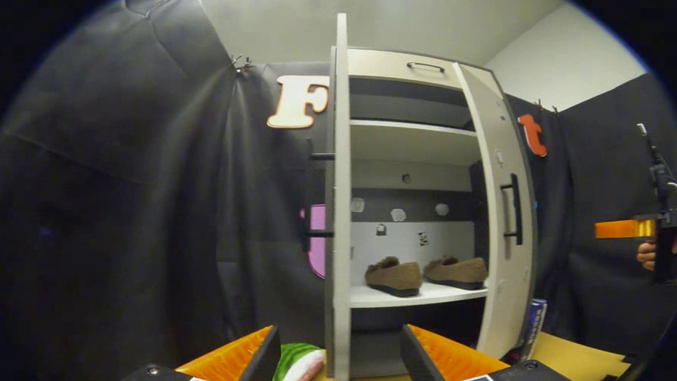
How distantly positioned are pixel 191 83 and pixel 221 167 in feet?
1.212

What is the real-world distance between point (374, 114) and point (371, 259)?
0.525 metres

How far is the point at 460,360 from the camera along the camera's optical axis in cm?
7.8

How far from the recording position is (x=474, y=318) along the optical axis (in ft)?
1.985

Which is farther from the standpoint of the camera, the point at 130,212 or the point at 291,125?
the point at 291,125

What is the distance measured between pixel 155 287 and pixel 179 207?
243mm

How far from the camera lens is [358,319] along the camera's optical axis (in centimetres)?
63.1

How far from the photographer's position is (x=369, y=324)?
24.70 inches

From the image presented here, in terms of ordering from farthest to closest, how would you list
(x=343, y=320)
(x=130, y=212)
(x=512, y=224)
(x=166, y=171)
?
(x=166, y=171), (x=512, y=224), (x=130, y=212), (x=343, y=320)

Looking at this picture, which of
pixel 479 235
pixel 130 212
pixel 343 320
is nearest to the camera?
pixel 343 320

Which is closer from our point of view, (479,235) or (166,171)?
(166,171)

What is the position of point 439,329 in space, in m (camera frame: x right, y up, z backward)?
(0.319, -0.473, -0.580)

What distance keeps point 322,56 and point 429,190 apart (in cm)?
85.9

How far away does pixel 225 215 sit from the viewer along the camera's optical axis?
2.495 ft

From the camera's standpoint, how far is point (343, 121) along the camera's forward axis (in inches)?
9.85

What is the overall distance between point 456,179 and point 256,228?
71.7 centimetres

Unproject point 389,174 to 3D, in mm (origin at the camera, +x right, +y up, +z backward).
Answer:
(159, 59, -742)

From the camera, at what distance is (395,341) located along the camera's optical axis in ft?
1.742

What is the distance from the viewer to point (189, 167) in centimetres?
59.4

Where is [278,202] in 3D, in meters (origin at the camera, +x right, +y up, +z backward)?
(-0.212, -0.046, -0.839)

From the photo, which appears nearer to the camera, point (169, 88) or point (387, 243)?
point (169, 88)

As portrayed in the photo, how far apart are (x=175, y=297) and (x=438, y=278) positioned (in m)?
0.684

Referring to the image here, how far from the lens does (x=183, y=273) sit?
0.492 meters
